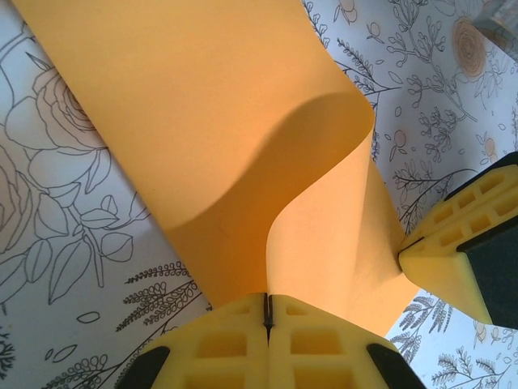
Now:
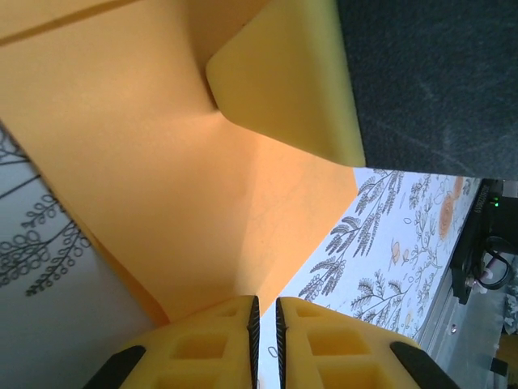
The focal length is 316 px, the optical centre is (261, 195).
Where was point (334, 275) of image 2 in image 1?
[410, 349]
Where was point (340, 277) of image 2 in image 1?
[417, 351]
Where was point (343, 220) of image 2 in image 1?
[415, 300]
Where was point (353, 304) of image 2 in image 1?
[434, 379]
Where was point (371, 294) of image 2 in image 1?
[455, 371]
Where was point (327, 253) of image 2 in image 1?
[401, 328]
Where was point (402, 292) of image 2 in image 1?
[497, 374]
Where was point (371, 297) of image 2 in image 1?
[456, 374]
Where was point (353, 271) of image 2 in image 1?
[430, 346]
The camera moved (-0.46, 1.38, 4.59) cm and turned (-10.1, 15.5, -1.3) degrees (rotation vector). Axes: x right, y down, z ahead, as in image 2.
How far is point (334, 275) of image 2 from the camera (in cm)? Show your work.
Same point in image 1: (410, 349)
Lens distortion: small
Without the rotation = (410, 349) rotated by (10.1, -15.5, 1.3) degrees = (307, 278)
Parallax in x = 307 − 334 = -27 px
Pixels from centre = 307 − 261 = 46 px
Depth = (focal length × move right − pixels from centre × move ahead) / parallax = (316 × (-0.46) − 46 × 4.59) / (-27) = (-145.36 − 211.14) / (-27) = -356.5 / (-27) = 13.2 cm
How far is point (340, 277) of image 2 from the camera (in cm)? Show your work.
Same point in image 1: (417, 351)
Lens distortion: small
Without the rotation = (417, 351) rotated by (10.1, -15.5, 1.3) degrees = (312, 279)
Parallax in x = 312 − 340 = -28 px
Pixels from centre = 312 − 261 = 51 px
Depth = (focal length × move right − pixels from centre × move ahead) / parallax = (316 × (-0.46) − 51 × 4.59) / (-28) = (-145.36 − 234.09) / (-28) = -379.45 / (-28) = 13.6 cm
